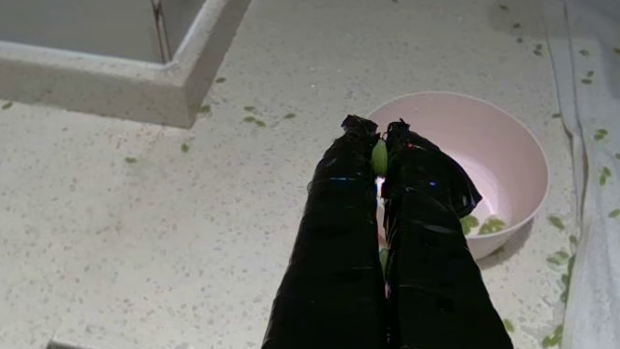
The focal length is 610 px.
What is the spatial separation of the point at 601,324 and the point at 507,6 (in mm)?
321

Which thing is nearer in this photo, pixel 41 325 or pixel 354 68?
pixel 41 325

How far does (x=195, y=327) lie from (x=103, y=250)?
7.8 centimetres

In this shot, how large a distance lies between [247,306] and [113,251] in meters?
0.089

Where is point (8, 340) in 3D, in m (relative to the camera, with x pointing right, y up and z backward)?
(-0.161, -0.089, -0.322)

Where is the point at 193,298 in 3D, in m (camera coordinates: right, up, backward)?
(-0.065, -0.071, -0.342)

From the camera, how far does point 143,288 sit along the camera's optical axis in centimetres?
34.6

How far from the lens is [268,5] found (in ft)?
1.769

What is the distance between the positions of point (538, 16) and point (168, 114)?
339 mm

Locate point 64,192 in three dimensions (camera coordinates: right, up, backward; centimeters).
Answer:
(-15.7, -1.2, -39.0)

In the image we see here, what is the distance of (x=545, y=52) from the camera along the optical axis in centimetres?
50.9

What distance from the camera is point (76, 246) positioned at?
364 millimetres

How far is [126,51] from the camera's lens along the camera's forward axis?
41.0 cm

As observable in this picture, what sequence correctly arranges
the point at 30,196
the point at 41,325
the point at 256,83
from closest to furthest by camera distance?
the point at 41,325
the point at 30,196
the point at 256,83

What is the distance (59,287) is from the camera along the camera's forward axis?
1.128 feet

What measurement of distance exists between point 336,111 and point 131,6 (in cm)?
15.8

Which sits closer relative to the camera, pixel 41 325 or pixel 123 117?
pixel 41 325

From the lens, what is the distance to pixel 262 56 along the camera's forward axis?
492 millimetres

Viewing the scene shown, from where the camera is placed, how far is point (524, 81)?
0.483 meters

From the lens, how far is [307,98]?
459 mm

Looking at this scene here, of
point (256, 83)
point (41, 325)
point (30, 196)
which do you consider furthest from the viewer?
point (256, 83)

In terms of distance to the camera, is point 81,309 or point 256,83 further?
point 256,83

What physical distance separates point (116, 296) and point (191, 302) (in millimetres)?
42
